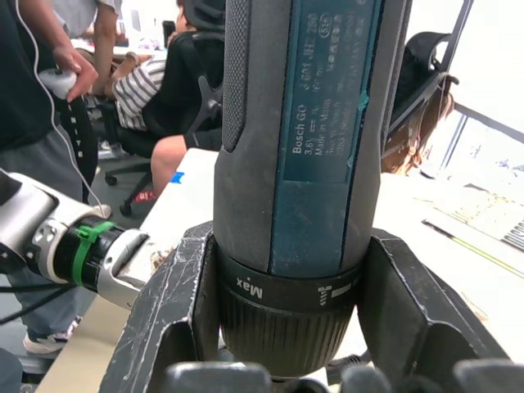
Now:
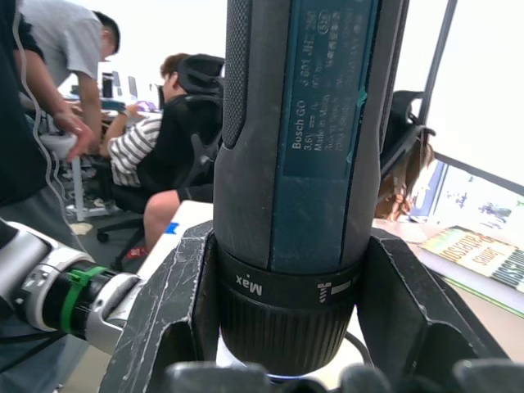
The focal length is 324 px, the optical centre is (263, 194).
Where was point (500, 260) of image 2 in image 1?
[514, 222]
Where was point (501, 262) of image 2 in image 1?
[514, 224]
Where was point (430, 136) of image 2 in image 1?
[452, 84]
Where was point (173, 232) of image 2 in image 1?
[179, 181]
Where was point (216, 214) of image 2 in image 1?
on the gripper
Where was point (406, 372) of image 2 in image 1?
on the gripper
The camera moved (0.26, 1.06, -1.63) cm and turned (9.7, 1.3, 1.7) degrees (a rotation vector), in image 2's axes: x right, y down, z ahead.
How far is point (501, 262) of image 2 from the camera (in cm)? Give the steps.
Same point in image 1: (514, 224)
Lens distortion: small
Without the rotation = (514, 224) rotated by (-9.7, -1.3, -1.7) degrees = (511, 272)
Shift in x = 511 - 501 = 10 px
Pixels from centre = 511 - 263 = 248 px
Depth = (focal length · move right - pixels from centre · move ahead) / shift = (324 · 0.26 - 248 · (-1.63)) / 10 = (84.24 - (-404.24)) / 10 = 488.48 / 10 = 48.8 cm
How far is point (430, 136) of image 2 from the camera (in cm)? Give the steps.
Same point in image 1: (452, 84)
Lens distortion: small
Without the rotation = (452, 84) rotated by (-9.7, -1.3, -1.7) degrees = (432, 138)
Shift in x = 432 - 430 = 2 px, too small to triangulate
Depth by eye ≈ 126.8 cm
